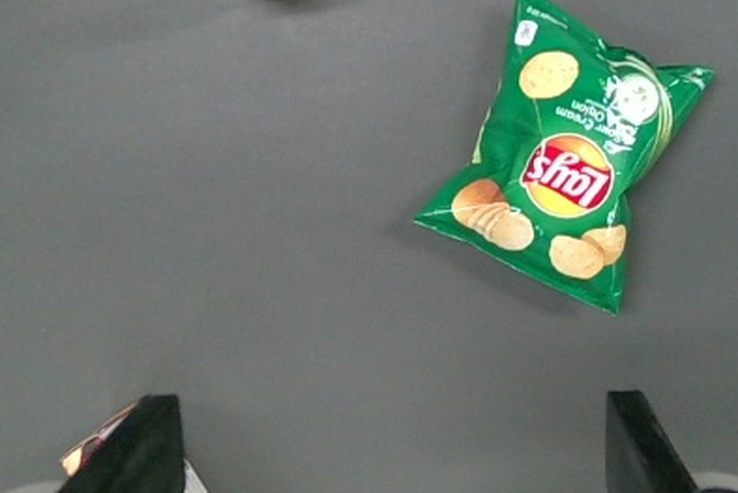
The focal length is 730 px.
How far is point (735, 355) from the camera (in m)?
0.605
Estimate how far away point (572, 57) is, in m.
0.554
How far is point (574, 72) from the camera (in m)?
0.550
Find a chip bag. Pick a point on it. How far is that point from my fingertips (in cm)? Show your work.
Where the fingertips would meet: pixel (387, 394), depth ~ 16.3 cm
Chip bag: pixel (583, 115), depth ~ 54.3 cm
Forward = object depth - fingertip depth = 54.3 - 16.3 = 38.0 cm
Right of the fingertips ~ 11.8 cm
Down from the fingertips ~ -8.7 cm
Straight-line distance = sqrt(forward**2 + right**2 + down**2) = sqrt(38.0**2 + 11.8**2 + (-8.7)**2) = 40.7 cm
